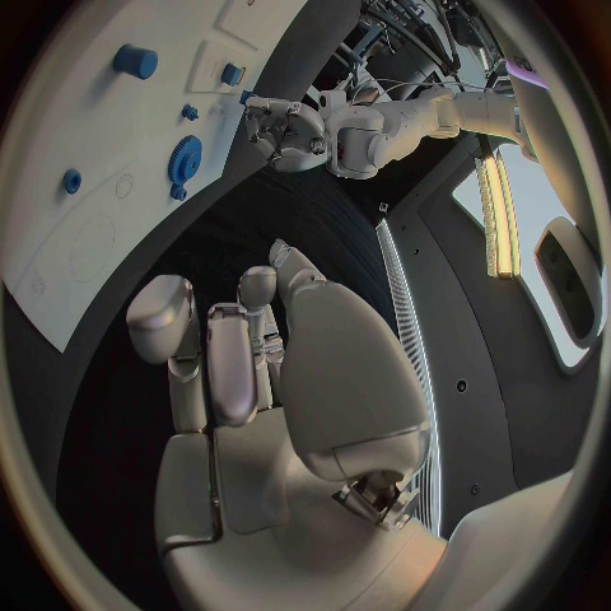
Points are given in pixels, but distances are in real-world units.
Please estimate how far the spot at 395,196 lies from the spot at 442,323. roughly 2061 millimeters
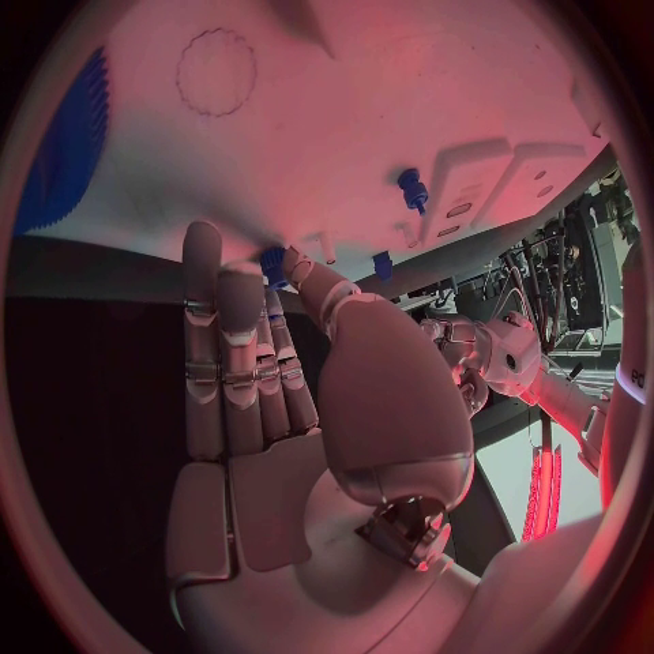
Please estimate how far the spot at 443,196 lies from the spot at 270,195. roughly 113 millimeters
